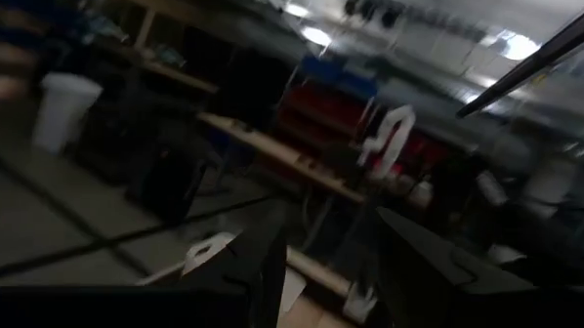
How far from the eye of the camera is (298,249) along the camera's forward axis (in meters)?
2.922

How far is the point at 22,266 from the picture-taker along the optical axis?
1537mm

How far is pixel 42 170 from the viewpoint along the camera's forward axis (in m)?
2.405

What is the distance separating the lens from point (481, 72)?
377.2 cm

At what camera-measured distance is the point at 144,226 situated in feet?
7.492

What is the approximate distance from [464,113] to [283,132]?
2356 millimetres

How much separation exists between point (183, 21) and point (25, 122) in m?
2.349

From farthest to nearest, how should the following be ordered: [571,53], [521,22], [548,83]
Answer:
[548,83] > [521,22] > [571,53]

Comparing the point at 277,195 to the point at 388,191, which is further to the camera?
the point at 277,195

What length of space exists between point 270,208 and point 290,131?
934mm

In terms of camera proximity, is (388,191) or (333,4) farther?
(333,4)

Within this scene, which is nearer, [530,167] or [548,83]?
[548,83]

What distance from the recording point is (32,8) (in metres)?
3.401

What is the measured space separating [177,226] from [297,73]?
2291 millimetres

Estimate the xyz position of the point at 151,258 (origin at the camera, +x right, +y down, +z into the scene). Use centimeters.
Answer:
(-88.2, 59.4, 200.0)

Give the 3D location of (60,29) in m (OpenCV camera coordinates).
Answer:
(-2.401, -1.392, 3.329)

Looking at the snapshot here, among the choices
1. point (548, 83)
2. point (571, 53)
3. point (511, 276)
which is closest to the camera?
point (511, 276)

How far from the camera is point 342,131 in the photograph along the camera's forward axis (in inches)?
144.65

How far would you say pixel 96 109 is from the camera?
264.3 centimetres

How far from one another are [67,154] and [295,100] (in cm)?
234.5

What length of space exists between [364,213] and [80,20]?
133.05 inches

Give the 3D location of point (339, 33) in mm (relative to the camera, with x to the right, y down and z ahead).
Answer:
(625, -1717, 4157)

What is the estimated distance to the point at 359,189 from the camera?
2.741 m
